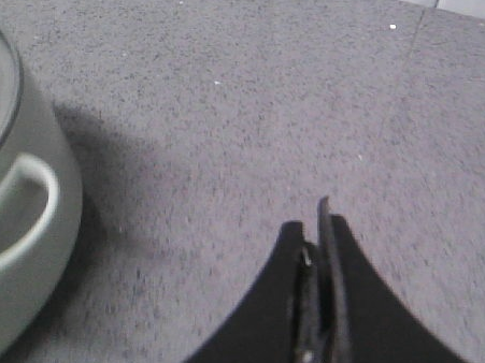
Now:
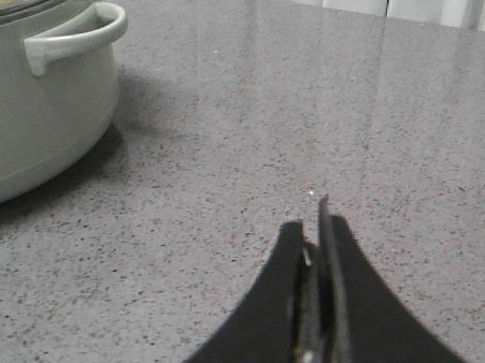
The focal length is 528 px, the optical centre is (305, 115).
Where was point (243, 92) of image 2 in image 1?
[248, 168]
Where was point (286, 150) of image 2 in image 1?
hidden
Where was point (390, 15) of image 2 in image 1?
[442, 7]
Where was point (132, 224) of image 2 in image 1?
out of view
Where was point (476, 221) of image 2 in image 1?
out of view
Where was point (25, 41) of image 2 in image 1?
out of view
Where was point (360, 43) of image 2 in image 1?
[401, 66]
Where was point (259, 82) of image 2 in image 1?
[269, 145]
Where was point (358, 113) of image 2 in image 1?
[392, 210]
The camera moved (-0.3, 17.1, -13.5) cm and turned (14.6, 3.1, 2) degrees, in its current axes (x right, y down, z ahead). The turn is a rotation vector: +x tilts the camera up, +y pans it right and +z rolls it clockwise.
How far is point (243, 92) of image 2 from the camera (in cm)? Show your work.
In image 1: (248, 168)
Lens distortion: small
Without the rotation = (248, 168) rotated by (-14.6, -3.1, -2) degrees = (219, 314)
Disparity in y = 314 − 92 = 222 px
Pixels from centre = 314 − 115 = 199 px
Depth = (focal length × move down − pixels from centre × move ahead) / disparity = (528 × 17.1 − 199 × (-13.5)) / 222 = (9028.8 − (-2686.5)) / 222 = 11715.3 / 222 = 52.8 cm
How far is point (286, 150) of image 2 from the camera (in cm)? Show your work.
In image 1: hidden, so can't triangulate
Depth ≈ 44.5 cm
